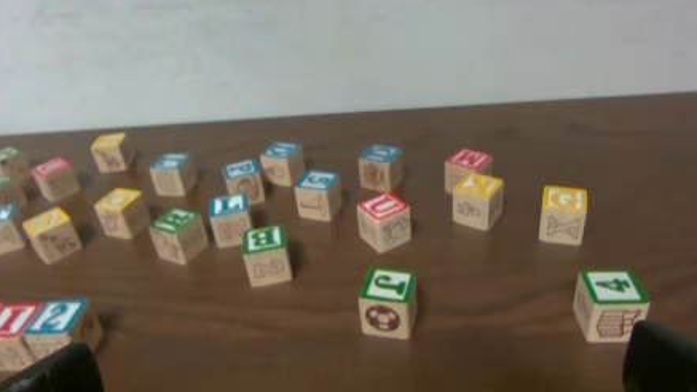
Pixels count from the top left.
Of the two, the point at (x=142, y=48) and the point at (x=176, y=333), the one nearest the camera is the point at (x=176, y=333).
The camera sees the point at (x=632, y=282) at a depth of 29.7 cm.
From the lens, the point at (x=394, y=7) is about 55.6 cm away.
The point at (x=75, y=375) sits 8.6 cm from the camera.
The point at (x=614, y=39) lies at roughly 55.5 cm from the camera.
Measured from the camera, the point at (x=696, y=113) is 53.6 cm away.
